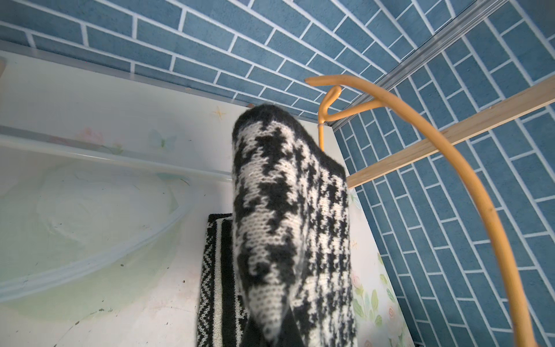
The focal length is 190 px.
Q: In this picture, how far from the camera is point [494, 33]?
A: I'd estimate 442 mm.
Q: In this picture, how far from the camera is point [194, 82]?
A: I'd estimate 424 mm.
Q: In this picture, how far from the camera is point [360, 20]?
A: I'd estimate 403 mm.
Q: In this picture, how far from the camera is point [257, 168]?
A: I'd estimate 88 mm.
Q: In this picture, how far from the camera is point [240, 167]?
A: I'd estimate 96 mm.
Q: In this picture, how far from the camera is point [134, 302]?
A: I'd estimate 250 mm.
